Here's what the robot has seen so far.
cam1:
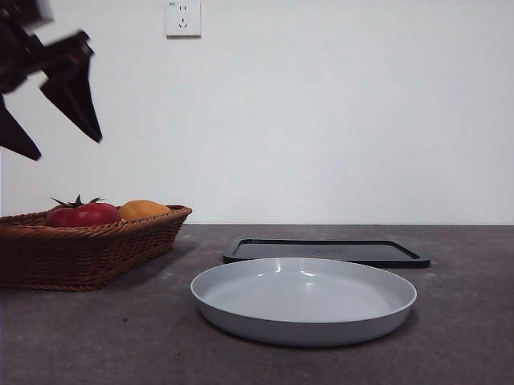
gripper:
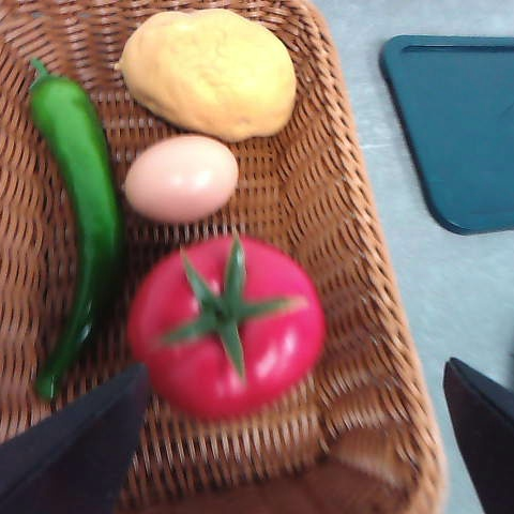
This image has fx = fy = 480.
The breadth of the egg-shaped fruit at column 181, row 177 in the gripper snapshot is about 0.057m.
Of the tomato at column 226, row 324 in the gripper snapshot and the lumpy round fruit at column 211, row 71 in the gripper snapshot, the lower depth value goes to the tomato.
